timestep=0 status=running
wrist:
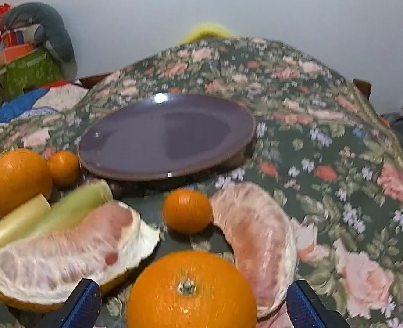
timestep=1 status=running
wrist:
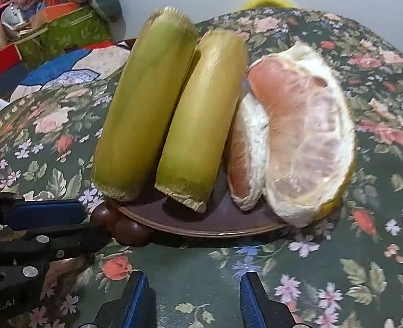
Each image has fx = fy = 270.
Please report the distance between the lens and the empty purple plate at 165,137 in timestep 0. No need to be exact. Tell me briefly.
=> Around 30cm.
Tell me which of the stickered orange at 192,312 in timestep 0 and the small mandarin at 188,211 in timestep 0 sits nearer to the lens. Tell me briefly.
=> It's the stickered orange.
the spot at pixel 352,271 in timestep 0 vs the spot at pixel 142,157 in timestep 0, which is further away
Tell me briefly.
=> The spot at pixel 142,157 in timestep 0, by depth.
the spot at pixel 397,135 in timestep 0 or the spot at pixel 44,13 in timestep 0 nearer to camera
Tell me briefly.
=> Looks like the spot at pixel 397,135 in timestep 0.
